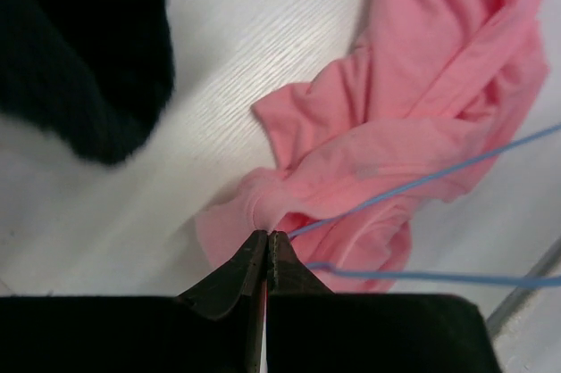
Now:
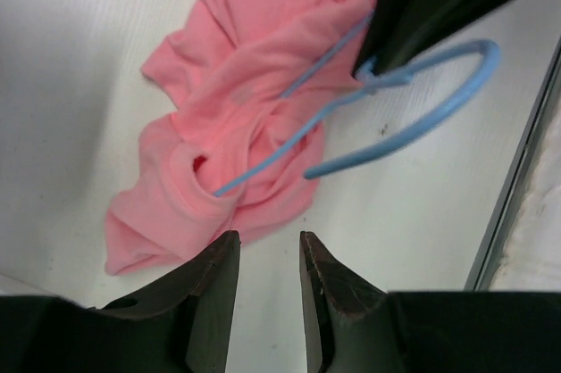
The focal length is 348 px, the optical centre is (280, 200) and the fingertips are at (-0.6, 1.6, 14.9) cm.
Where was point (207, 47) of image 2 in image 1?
[334, 111]
